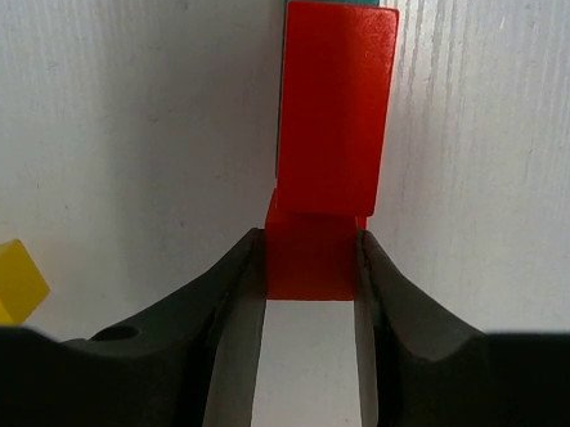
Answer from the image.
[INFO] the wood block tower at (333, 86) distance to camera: 0.111 m
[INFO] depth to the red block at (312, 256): 0.136 m
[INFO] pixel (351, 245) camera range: 0.135 m
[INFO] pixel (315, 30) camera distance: 0.107 m
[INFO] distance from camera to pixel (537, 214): 0.187 m
